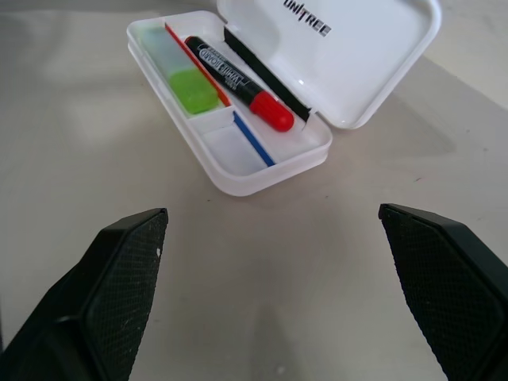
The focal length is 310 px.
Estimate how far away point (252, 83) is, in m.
0.22
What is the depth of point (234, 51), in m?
0.27
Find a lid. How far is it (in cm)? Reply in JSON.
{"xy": [341, 53], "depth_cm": 20.1}
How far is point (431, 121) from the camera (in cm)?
24.3
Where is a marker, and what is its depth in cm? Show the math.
Location: (259, 101)
Edges: (231, 91), (245, 75)
Size in pixels = √((245 − 231)² + (91 − 75)²) = 21 px
Physical size ≈ 1.5 cm
Depth = focal length × physical size ÷ size in pixels = 310 × 1.5 ÷ 21 = 22.1 cm
